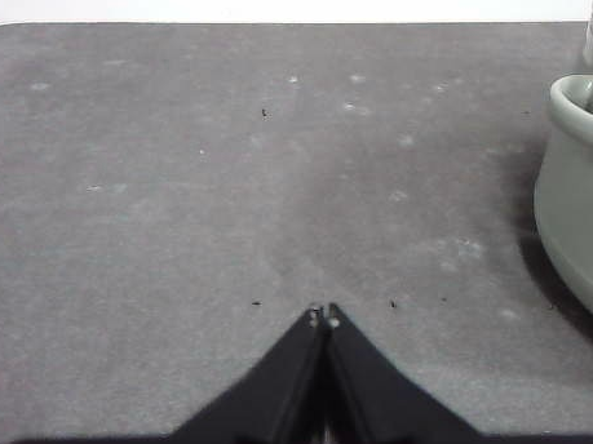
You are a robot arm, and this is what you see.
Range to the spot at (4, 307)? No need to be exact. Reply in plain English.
Around 31 centimetres.
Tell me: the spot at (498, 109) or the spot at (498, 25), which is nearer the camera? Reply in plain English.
The spot at (498, 109) is the nearer one.
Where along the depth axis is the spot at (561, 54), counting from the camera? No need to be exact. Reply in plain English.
Estimated at 64 centimetres.
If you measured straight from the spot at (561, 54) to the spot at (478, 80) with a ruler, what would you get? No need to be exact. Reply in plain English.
Somewhere around 13 centimetres.
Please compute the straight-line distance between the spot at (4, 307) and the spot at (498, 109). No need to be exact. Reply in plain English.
Roughly 42 centimetres in a straight line.
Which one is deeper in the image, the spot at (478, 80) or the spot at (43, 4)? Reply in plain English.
That would be the spot at (43, 4).
